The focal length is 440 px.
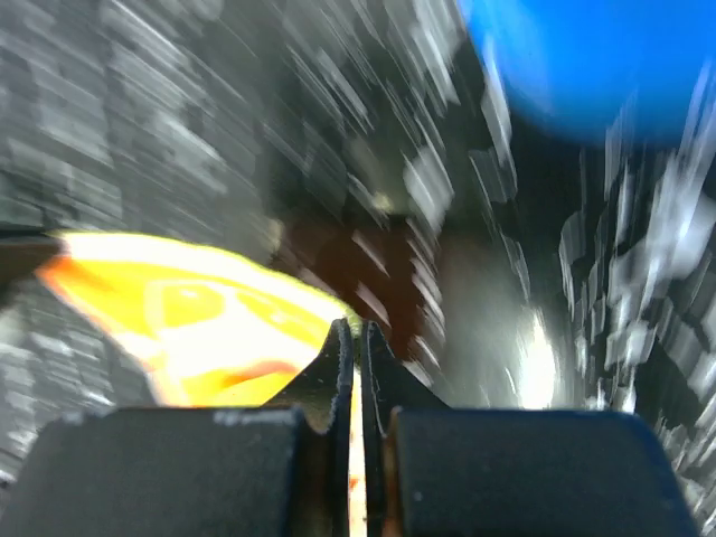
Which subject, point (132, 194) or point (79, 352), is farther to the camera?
point (79, 352)

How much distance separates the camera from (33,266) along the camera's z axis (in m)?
0.228

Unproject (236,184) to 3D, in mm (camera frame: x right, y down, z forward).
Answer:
(-97, -69, 338)

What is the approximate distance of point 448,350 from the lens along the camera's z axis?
28.9 centimetres

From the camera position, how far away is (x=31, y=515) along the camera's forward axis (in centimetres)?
3.0

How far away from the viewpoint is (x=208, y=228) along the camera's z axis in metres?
0.357

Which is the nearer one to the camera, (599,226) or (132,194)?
(599,226)

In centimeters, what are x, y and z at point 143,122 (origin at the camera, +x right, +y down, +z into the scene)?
(-18.6, -12.8, 36.9)

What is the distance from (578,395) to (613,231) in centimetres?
9.9

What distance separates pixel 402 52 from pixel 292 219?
0.441ft

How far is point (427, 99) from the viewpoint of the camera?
267mm

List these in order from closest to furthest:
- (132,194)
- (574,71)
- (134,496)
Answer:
(134,496)
(574,71)
(132,194)

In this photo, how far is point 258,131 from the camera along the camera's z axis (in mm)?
322

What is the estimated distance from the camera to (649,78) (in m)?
0.219

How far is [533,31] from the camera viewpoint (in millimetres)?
237

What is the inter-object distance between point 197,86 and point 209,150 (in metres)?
0.050

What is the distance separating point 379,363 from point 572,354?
19.6 centimetres

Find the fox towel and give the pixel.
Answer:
[201,326]
